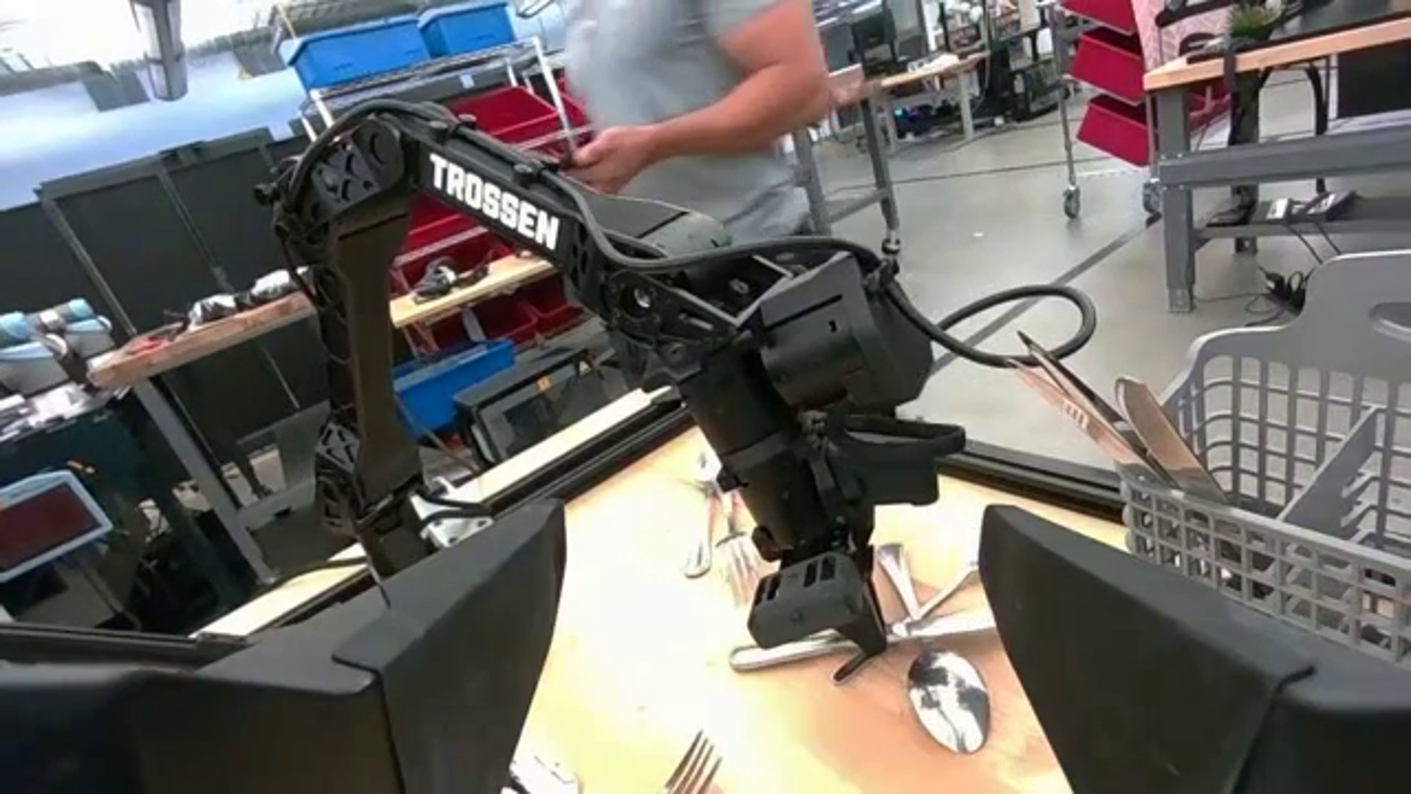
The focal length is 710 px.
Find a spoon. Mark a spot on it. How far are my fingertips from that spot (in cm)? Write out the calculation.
Where the fingertips would meet: at (777, 522), depth: about 10.9 cm
Spoon: at (949, 693), depth: about 38.1 cm
Forward = object depth - fingertip depth = 38.1 - 10.9 = 27.2 cm
Right of the fingertips: about 11.9 cm
Down from the fingertips: about 13.9 cm
Distance = sqrt(forward^2 + right^2 + down^2) = sqrt(27.2^2 + 11.9^2 + 13.9^2) = 32.8 cm
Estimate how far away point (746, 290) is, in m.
0.387
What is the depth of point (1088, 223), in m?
3.676
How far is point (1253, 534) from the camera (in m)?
0.268
